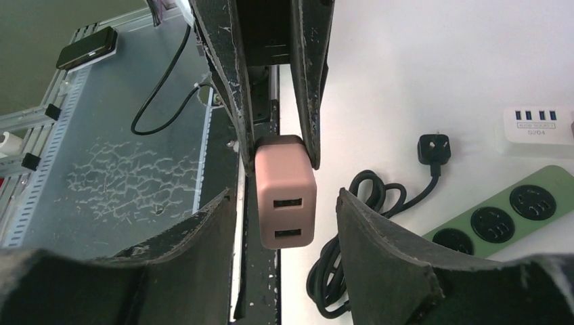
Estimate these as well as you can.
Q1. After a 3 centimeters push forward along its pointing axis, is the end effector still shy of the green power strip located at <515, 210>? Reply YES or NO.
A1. YES.

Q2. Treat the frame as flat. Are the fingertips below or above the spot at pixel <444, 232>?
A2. Above.

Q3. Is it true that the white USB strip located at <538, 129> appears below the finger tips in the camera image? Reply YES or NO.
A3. NO.

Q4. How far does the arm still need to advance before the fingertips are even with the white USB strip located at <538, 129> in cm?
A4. 14.2 centimeters.

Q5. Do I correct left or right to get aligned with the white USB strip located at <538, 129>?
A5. Right.

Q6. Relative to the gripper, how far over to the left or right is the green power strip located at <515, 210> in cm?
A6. 22.5 centimeters right.

